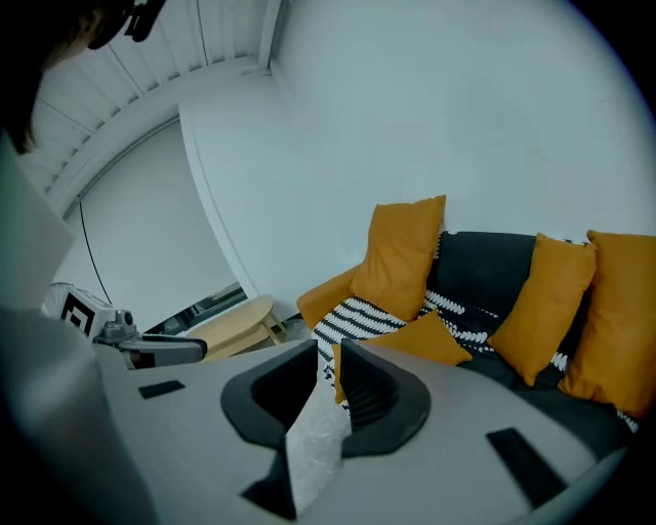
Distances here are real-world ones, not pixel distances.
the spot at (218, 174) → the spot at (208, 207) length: 0.290 m
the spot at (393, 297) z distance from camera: 0.579 m
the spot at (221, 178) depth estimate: 1.052 m
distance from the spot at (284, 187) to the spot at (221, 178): 0.542 m
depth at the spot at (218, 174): 1.036 m
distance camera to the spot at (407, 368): 0.062 m
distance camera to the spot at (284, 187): 1.229 m
